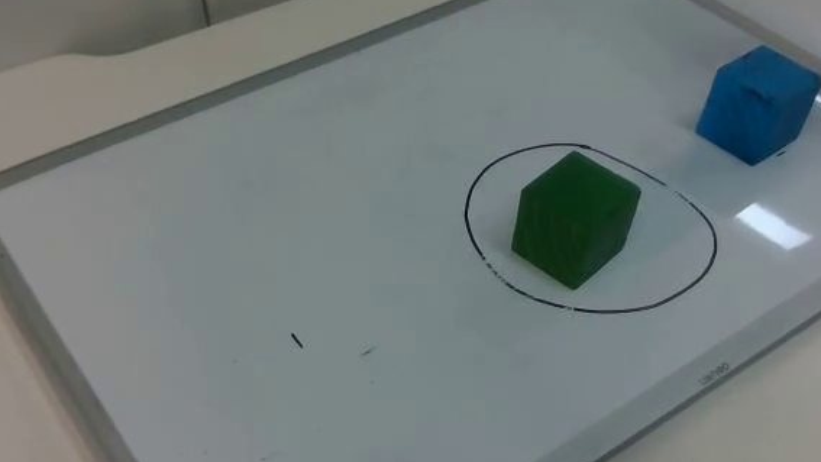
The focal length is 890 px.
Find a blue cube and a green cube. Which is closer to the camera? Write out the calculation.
Blue cube: pixel (755, 103), depth ~ 56.7 cm
Green cube: pixel (575, 219), depth ~ 48.6 cm
Depths: 48.6 < 56.7
Closer: green cube
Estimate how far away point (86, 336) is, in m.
0.50
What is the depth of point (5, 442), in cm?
45.3
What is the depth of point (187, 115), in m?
0.63
